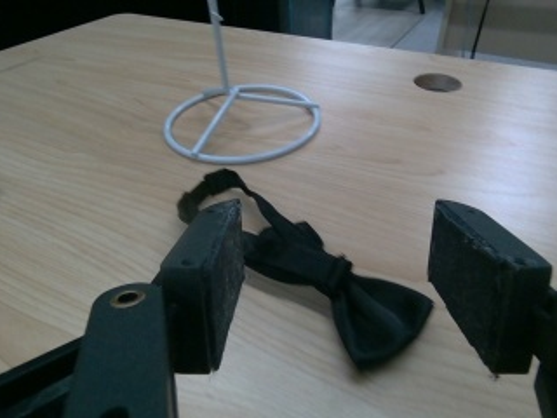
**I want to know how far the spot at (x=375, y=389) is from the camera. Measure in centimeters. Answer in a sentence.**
The distance from the camera to the spot at (x=375, y=389) is 15.9 cm.

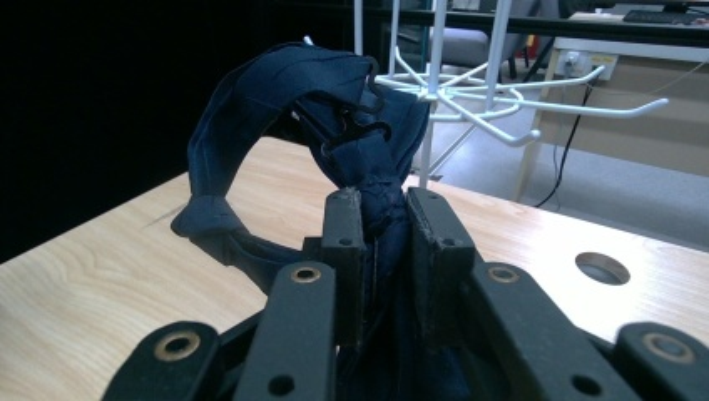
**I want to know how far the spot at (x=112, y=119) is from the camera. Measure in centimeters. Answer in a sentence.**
The distance from the camera to the spot at (x=112, y=119) is 92.9 cm.

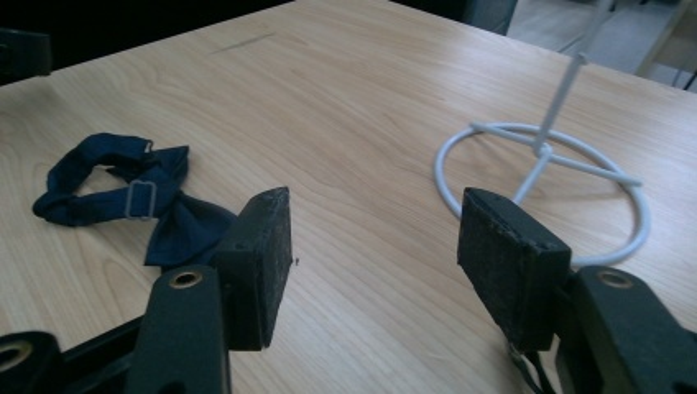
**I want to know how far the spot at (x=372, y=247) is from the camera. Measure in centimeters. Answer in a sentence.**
The distance from the camera to the spot at (x=372, y=247) is 20.5 cm.

